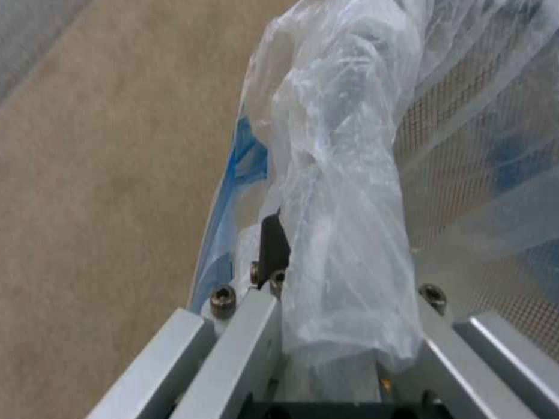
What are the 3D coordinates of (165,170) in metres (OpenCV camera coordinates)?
(-0.204, -0.052, 0.522)

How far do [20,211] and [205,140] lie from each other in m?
0.314

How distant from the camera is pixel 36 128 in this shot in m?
0.529

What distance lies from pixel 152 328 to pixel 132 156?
23.9cm

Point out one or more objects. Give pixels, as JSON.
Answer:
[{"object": "crinkly bag", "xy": [341, 200]}]

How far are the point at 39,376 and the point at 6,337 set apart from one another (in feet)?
0.227

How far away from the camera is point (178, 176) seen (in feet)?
1.707

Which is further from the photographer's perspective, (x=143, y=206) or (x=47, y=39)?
(x=47, y=39)

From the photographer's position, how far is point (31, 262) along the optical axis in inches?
17.53

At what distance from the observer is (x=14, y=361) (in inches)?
15.64

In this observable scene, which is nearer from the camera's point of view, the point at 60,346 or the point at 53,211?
the point at 60,346

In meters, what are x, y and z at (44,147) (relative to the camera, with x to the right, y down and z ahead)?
(-0.421, -0.083, 0.515)

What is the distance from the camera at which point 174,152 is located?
1.760 feet

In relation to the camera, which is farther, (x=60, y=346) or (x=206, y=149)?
(x=206, y=149)

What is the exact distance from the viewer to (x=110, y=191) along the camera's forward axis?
0.498 m

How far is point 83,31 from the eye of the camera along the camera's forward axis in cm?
62.4

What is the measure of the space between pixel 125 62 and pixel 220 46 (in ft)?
0.655

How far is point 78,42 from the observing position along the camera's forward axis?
610 mm
